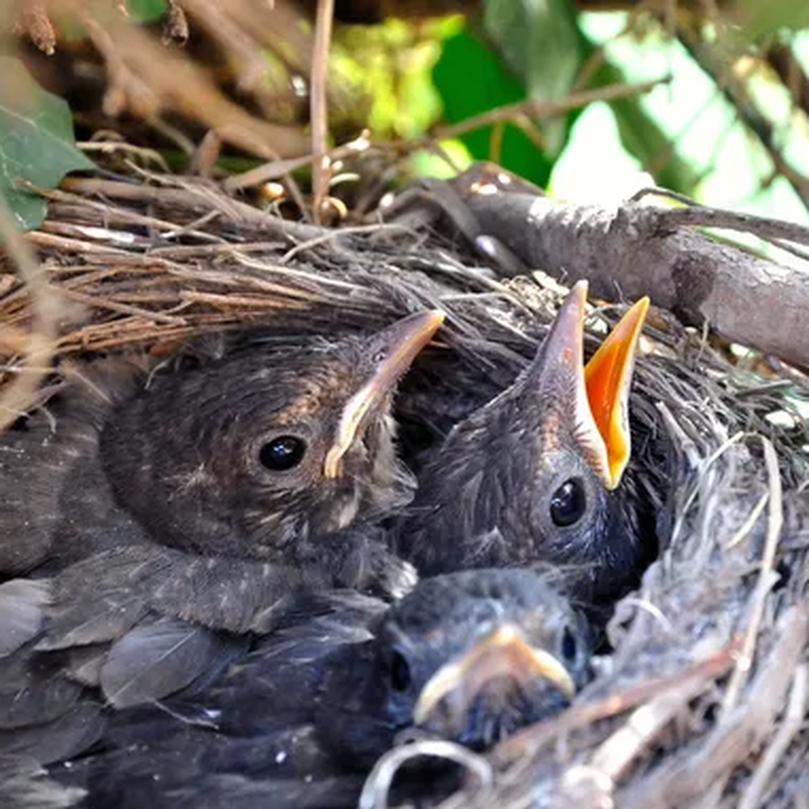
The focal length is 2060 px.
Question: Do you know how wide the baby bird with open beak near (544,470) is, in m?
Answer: 0.045 meters.

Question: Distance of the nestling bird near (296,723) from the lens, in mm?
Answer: 363 millimeters.

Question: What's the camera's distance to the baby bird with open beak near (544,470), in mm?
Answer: 399 millimeters.

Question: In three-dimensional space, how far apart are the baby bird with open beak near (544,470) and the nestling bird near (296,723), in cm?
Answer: 7.4 centimeters.

